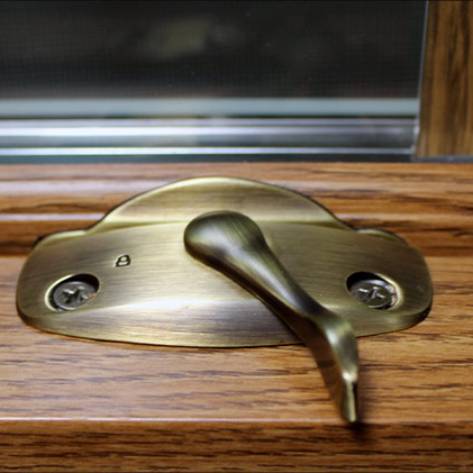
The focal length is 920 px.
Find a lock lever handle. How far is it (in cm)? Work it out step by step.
Pixel: (281, 297)
Edge pixels: (205, 214), (355, 418)
Apparent size = √((355 − 205)² + (418 − 214)²) = 253 px
Actual size ≈ 4.2 cm
Depth = focal length × actual size ÷ apparent size = 920 × 4.2 ÷ 253 = 15.3 cm
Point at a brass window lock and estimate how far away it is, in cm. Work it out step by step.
Pixel: (229, 275)
Edge pixels: (27, 265), (431, 289)
Apparent size = √((431 − 27)² + (289 − 265)²) = 405 px
Actual size ≈ 7.2 cm
Depth = focal length × actual size ÷ apparent size = 920 × 7.2 ÷ 405 = 16.4 cm
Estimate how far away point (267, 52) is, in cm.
18.6
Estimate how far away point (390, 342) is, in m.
0.155
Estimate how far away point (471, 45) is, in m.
0.173
